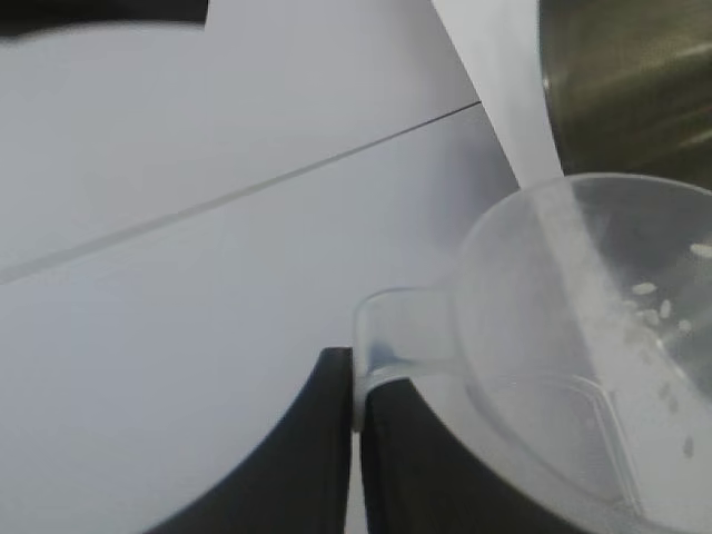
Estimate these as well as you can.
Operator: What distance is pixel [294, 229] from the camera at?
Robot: It's 496 millimetres away.
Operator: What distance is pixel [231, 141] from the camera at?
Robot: It's 496 millimetres away.
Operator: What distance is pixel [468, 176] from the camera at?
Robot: It's 540 millimetres away.
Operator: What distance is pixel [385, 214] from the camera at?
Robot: It's 517 millimetres away.
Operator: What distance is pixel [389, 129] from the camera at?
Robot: It's 527 millimetres away.
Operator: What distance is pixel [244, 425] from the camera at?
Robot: It's 468 millimetres away.
